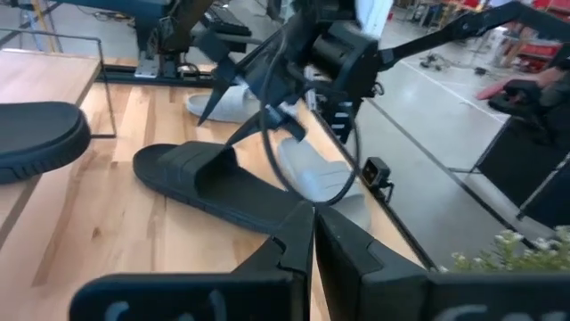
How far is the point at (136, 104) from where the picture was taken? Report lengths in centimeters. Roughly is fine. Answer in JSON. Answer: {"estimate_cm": 63}
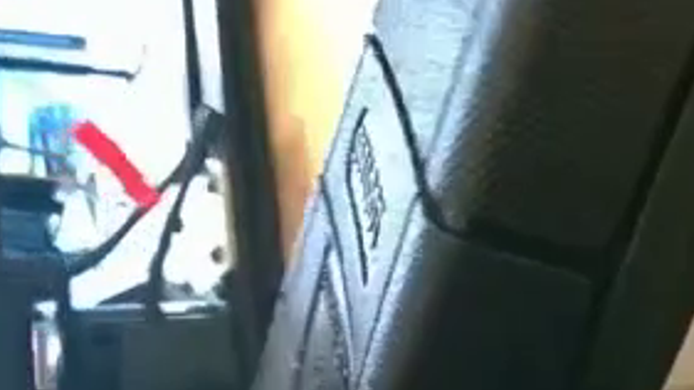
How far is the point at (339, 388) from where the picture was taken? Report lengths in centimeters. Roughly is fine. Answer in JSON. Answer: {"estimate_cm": 10}
